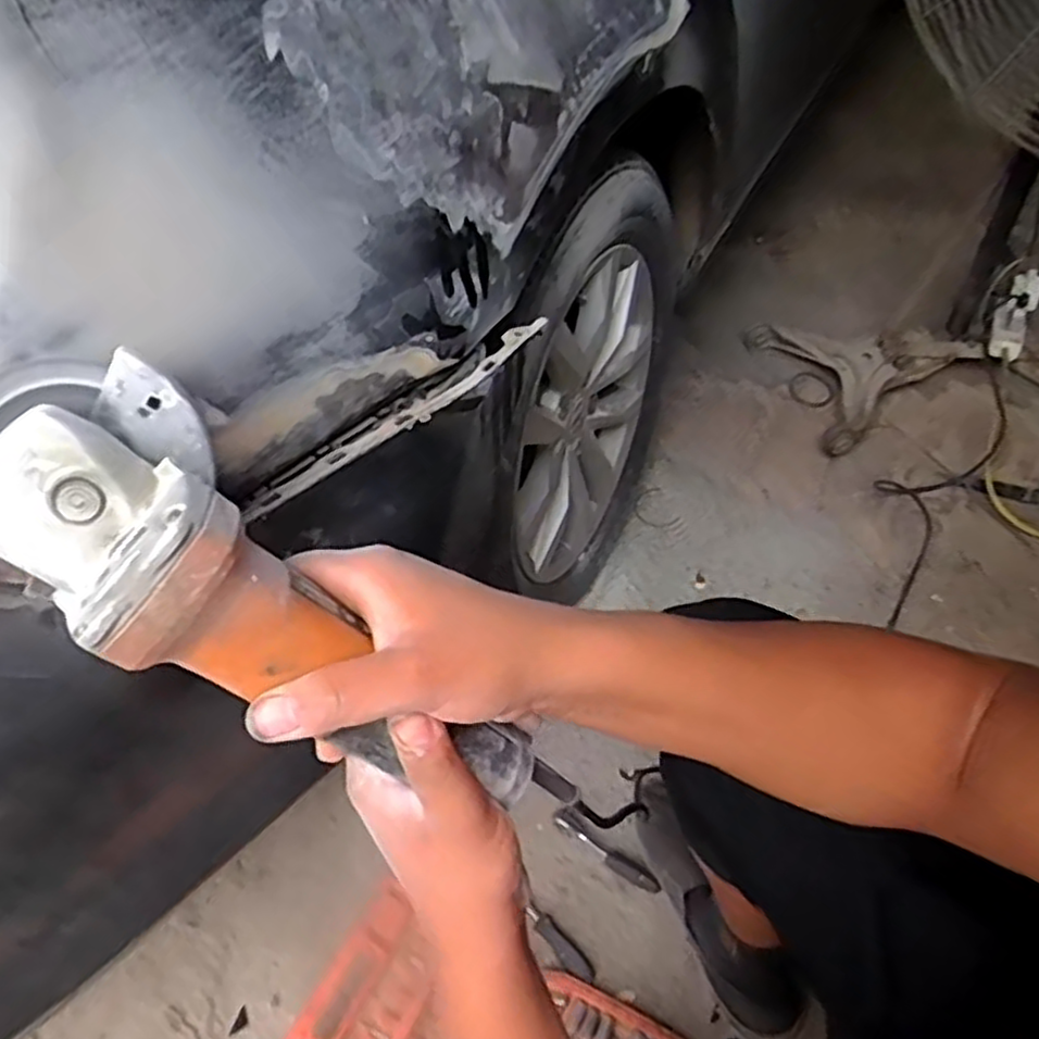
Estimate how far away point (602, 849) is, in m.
0.929
